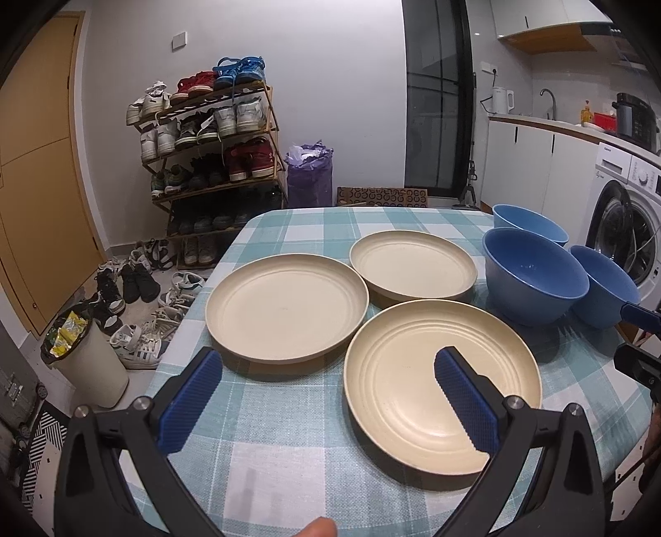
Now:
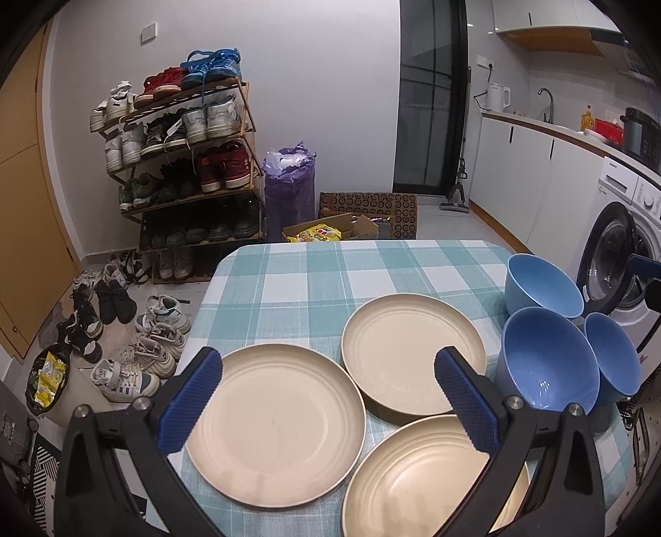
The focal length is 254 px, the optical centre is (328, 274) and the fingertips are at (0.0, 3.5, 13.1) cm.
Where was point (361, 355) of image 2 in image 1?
[366, 271]
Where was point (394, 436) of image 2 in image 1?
[395, 310]
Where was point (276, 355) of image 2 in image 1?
[293, 263]
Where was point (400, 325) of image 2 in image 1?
[401, 254]
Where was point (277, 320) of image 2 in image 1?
[296, 250]
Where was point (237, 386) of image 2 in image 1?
[257, 286]
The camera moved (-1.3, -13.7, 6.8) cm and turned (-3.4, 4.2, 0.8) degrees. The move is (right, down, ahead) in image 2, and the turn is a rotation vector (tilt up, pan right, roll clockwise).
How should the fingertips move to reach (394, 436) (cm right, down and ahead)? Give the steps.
In image 1: (395, 310)
Lens distortion: too large to triangulate
Depth by eye ≈ 20.4 cm
Right of the camera ≈ 6.4 cm
Down from the camera ≈ 15.8 cm
From the fingertips = (right, down, depth) - fingertips = (6.4, 15.8, 20.4) - (0.0, 3.5, 13.1) = (6.4, 12.3, 7.3) cm
Between the fingers? no
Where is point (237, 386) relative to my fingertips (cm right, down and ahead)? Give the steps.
In image 1: (257, 286)
Lens distortion: too large to triangulate
Depth by eye ≈ 26.7 cm
Right of the camera ≈ -10.9 cm
Down from the camera ≈ 13.3 cm
From the fingertips = (right, down, depth) - fingertips = (-10.9, 13.3, 26.7) - (0.0, 3.5, 13.1) = (-10.9, 9.8, 13.6) cm
Between the fingers? no
